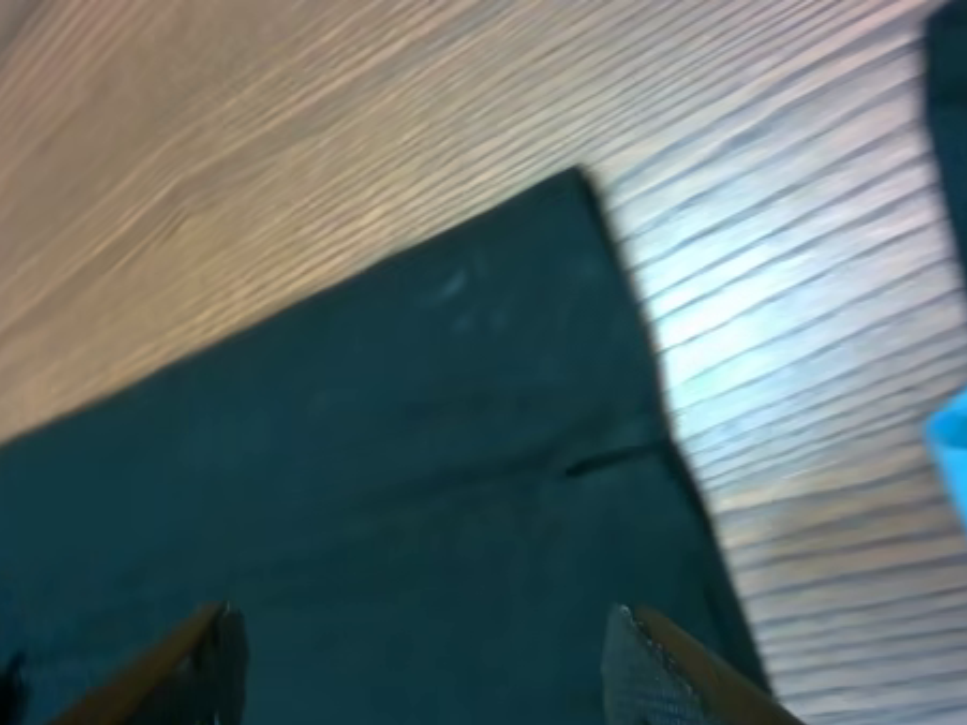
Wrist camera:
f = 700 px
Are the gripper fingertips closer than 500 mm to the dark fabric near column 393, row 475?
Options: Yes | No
Yes
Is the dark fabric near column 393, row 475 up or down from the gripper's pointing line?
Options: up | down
down
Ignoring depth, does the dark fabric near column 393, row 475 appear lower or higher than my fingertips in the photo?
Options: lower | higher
higher
